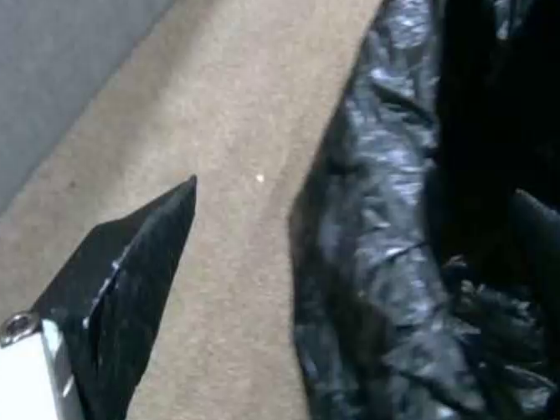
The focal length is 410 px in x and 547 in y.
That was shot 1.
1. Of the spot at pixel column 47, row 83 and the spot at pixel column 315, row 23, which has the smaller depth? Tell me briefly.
Pretty sure it's the spot at pixel column 47, row 83.
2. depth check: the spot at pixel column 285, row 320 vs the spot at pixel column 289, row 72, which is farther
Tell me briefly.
The spot at pixel column 289, row 72 is further.
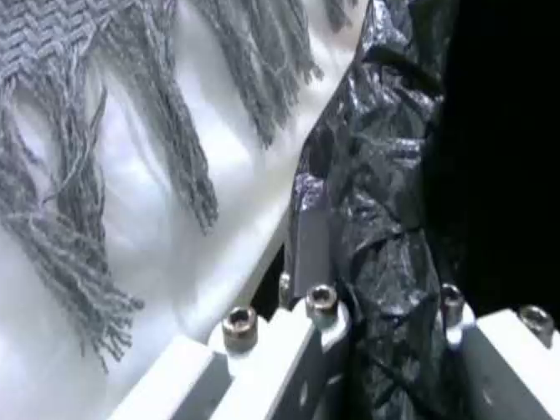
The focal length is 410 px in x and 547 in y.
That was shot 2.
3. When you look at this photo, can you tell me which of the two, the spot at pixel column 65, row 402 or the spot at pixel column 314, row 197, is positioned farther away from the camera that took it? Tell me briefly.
Looks like the spot at pixel column 65, row 402.
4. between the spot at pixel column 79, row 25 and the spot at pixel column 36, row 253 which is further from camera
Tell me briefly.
The spot at pixel column 79, row 25, by depth.
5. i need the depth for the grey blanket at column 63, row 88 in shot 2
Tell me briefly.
About 19.0 cm.
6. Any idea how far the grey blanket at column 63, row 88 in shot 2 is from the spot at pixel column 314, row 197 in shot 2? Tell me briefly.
I get 13.0 cm.
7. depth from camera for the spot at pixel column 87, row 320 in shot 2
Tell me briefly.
Around 17.8 cm.
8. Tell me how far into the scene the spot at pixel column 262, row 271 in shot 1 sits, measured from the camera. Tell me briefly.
36.2 cm from the camera.
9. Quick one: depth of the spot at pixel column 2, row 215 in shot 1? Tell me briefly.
It's roughly 39.8 cm from the lens.
